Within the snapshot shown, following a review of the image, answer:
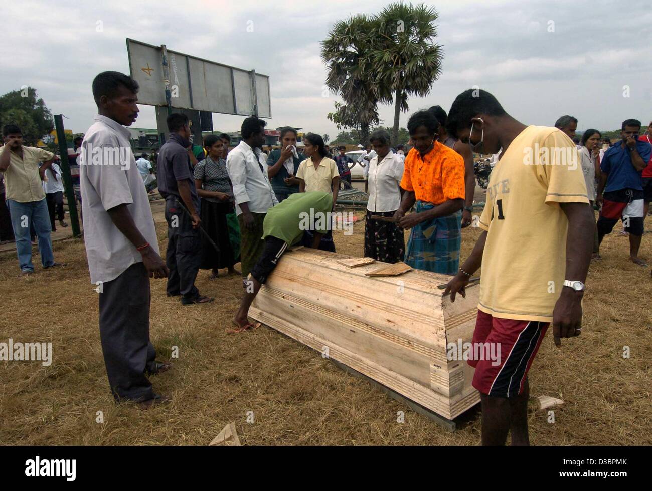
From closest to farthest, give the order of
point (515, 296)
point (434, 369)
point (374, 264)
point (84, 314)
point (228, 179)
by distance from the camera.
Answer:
point (515, 296) → point (434, 369) → point (374, 264) → point (84, 314) → point (228, 179)

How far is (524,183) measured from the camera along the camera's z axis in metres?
1.52

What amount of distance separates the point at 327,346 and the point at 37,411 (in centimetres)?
189

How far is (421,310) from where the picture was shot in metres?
2.34

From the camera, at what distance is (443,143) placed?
379 centimetres

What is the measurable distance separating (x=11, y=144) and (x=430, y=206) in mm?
5499

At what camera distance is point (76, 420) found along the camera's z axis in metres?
2.47

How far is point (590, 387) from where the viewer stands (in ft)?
8.66

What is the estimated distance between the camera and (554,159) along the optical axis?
1438mm

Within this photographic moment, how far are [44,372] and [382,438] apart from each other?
98.4 inches

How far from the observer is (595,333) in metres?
3.37

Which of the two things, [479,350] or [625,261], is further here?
[625,261]

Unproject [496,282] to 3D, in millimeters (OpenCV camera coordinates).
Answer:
(674, 146, 1637)

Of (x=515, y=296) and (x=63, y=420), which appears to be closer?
(x=515, y=296)

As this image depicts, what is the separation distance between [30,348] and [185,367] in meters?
1.48

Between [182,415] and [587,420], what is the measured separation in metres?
2.36

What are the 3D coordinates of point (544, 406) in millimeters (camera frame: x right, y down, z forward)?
(1266, 932, 2396)

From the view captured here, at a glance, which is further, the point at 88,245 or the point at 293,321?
the point at 293,321

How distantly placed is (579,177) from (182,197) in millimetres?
3601

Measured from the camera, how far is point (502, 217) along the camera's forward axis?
5.35ft

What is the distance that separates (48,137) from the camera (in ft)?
52.4

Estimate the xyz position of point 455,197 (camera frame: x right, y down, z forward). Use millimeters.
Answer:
(917, -342, 2922)

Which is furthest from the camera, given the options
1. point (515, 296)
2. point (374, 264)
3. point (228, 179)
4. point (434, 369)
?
point (228, 179)
